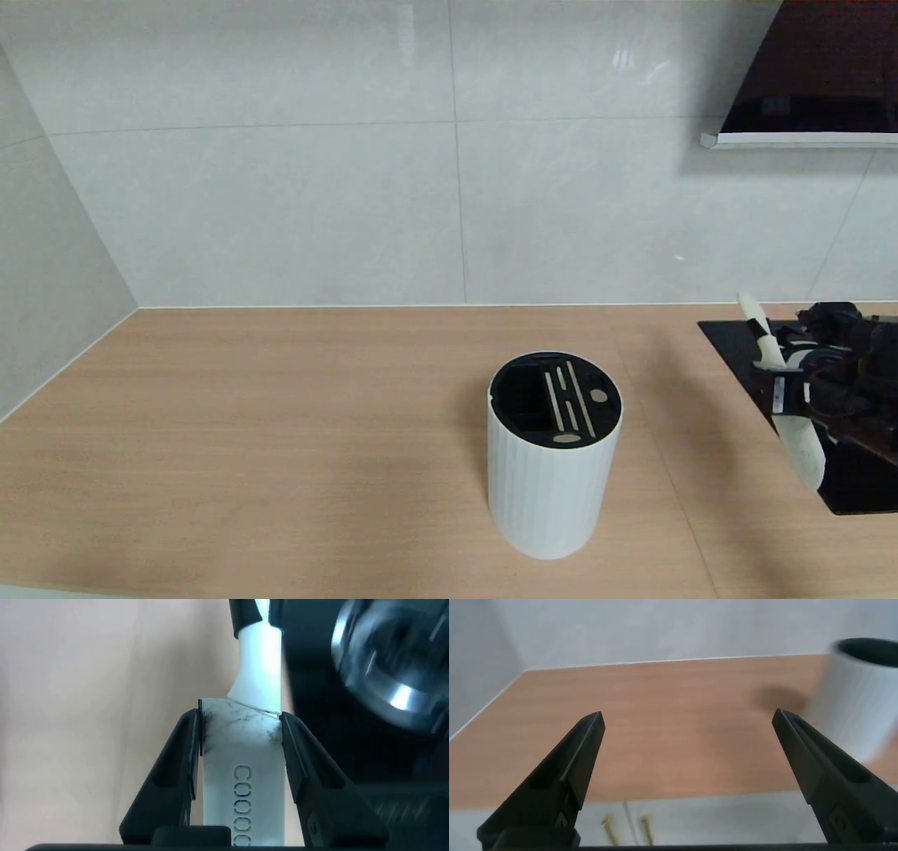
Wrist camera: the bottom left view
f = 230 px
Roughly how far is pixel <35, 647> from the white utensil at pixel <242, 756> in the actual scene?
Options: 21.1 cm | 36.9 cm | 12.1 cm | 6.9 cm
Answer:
36.9 cm
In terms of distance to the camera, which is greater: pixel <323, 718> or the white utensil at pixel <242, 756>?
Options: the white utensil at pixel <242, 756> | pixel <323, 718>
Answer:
pixel <323, 718>
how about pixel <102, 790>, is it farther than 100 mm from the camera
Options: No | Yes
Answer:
Yes
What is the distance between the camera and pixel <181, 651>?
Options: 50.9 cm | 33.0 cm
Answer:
33.0 cm
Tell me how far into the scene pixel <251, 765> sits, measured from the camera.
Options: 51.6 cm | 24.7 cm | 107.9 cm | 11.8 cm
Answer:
11.8 cm
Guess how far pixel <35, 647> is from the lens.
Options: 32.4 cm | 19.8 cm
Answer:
32.4 cm
